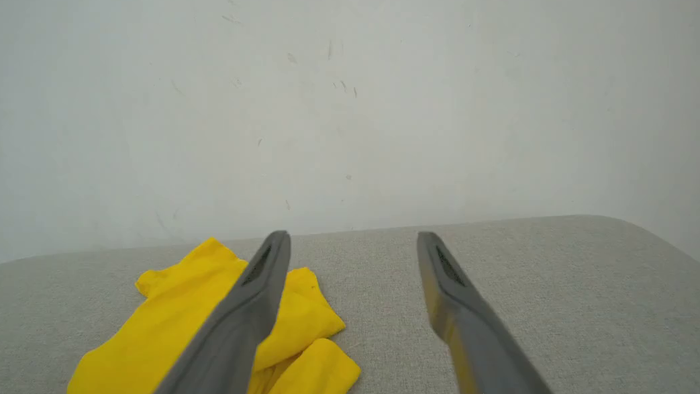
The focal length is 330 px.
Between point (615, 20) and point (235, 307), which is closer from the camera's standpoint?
point (235, 307)

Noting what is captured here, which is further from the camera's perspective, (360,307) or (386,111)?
(386,111)

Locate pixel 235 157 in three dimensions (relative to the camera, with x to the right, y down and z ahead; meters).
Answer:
(-0.210, -0.073, 0.612)

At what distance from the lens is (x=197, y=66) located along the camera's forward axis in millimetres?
545

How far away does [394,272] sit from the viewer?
1.261ft

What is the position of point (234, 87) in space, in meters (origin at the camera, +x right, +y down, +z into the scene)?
(-0.195, -0.184, 0.559)

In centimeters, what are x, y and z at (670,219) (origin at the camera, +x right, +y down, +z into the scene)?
(67.3, 4.6, 65.8)

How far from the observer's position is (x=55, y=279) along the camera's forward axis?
0.449 meters

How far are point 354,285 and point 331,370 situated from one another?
0.404 feet

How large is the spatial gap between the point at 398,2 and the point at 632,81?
1.399 feet

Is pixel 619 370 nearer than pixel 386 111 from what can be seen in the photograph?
Yes

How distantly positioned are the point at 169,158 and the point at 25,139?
0.901 feet

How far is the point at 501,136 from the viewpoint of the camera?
0.590m

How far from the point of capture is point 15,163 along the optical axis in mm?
621

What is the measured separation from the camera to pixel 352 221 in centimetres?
66.6

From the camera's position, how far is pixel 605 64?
21.06 inches

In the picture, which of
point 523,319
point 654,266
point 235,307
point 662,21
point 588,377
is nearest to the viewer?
point 235,307

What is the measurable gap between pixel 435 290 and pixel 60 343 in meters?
0.412

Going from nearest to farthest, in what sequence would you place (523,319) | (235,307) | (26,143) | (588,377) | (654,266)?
1. (235,307)
2. (588,377)
3. (523,319)
4. (654,266)
5. (26,143)

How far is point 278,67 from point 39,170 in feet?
1.692

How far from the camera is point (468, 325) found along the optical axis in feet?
0.234

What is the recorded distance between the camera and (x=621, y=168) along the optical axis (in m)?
0.613

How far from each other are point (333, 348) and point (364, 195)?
397 millimetres
